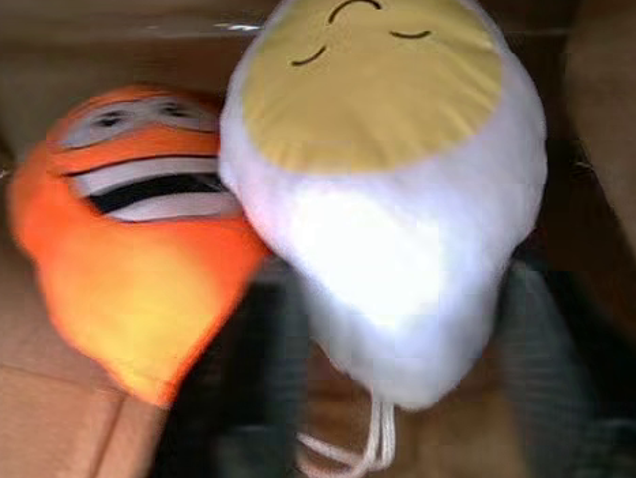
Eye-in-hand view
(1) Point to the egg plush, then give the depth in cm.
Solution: column 386, row 151, 8.2 cm
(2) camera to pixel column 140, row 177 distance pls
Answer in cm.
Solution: 14.1 cm
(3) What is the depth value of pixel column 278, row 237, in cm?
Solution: 9.0 cm
